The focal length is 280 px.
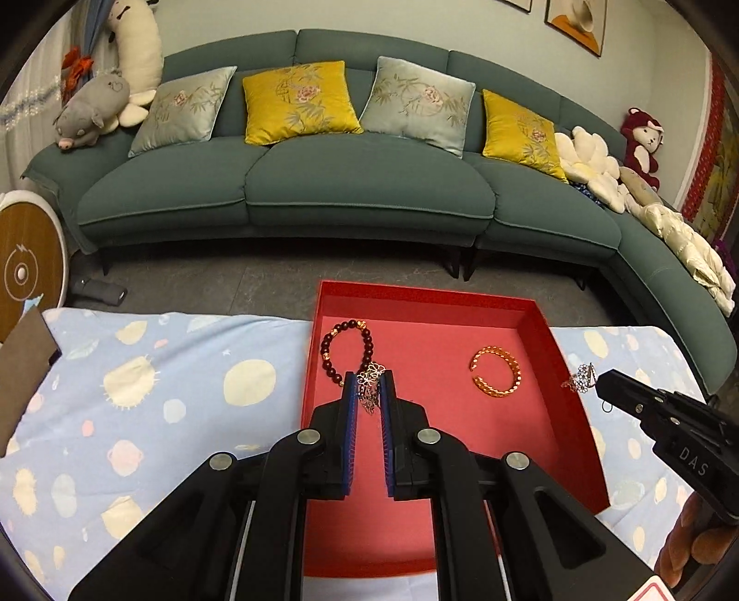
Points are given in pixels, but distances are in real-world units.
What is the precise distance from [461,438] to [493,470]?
0.17m

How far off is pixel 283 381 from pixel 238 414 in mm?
51

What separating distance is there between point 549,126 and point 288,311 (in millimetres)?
1403

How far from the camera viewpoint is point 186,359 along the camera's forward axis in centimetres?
23.3

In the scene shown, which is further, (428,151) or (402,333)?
(428,151)

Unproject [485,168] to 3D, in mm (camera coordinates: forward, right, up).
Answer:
(846, 394, 491)

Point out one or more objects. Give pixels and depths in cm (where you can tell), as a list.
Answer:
- red tray (545, 333): 26.3 cm
- silver filigree earring (370, 379)
- beaded bracelet (348, 347)

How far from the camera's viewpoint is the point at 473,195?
728mm

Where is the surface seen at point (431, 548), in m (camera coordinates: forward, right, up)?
(0.153, 0.044, -0.174)

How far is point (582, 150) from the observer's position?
98.8cm

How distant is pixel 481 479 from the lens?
0.07 metres

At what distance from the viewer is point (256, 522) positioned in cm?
4.5

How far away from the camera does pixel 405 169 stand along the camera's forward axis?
2.364 feet

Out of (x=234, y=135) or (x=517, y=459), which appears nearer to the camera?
(x=517, y=459)

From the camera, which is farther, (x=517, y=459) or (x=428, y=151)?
(x=428, y=151)

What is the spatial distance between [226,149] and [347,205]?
47.2 cm

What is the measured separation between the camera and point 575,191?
89.2cm

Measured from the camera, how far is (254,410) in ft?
0.71
